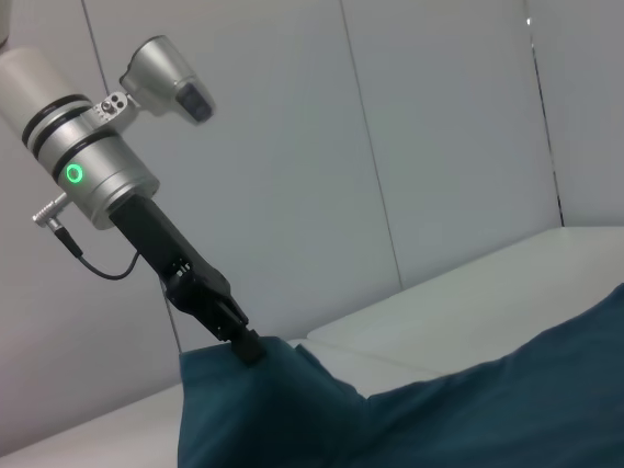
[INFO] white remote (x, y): No white remote in this image.
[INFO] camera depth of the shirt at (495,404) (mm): 611
